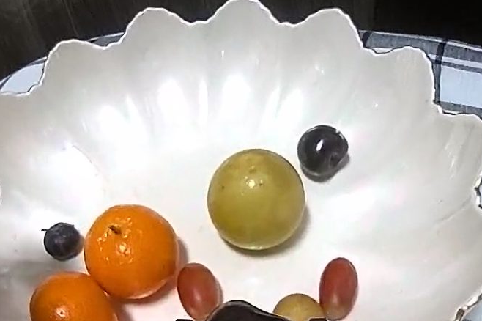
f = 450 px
| gripper opening for the green round fruit near <257, 190> | 2 in |
| the white scalloped bowl z-depth | 11 in |
| distance the green round fruit near <257, 190> to the white scalloped bowl near <139, 116> | 5 in |
